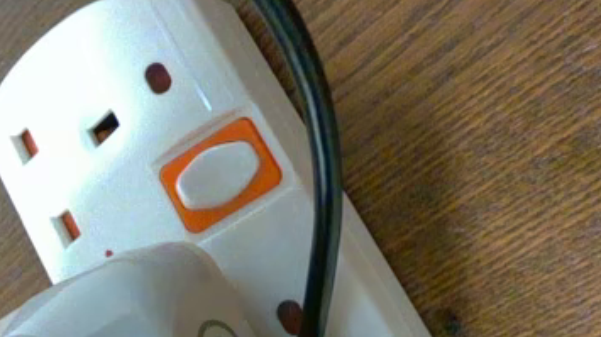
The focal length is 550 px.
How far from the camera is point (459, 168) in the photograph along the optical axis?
0.379 ft

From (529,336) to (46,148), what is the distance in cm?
11.5

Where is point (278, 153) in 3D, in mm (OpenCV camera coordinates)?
(-4, -3, 109)

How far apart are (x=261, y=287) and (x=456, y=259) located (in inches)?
1.66

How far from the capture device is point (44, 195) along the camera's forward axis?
0.430 feet

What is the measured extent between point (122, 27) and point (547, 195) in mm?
96

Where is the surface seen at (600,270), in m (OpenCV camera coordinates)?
(0.059, 0.020, 0.103)

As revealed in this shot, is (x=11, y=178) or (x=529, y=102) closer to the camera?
(x=529, y=102)

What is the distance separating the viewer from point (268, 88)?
4.76 inches

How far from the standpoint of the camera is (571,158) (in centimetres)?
10.6

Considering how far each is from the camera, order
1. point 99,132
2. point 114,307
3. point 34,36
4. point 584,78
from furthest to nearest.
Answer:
point 34,36, point 99,132, point 584,78, point 114,307

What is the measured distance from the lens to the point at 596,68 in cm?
10.3

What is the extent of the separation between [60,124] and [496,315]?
10.6cm

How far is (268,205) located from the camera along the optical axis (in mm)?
107

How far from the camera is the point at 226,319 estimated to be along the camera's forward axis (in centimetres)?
9.1

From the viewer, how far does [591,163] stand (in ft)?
0.341

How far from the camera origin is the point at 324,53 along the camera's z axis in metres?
0.128

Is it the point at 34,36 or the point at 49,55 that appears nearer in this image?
the point at 49,55

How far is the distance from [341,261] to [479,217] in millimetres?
33

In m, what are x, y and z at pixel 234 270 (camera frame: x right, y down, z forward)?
(-0.013, 0.020, 0.107)

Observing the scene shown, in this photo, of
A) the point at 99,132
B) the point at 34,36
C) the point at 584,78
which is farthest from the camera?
the point at 34,36

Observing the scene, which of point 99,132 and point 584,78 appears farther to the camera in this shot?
point 99,132

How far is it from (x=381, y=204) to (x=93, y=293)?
0.063 metres
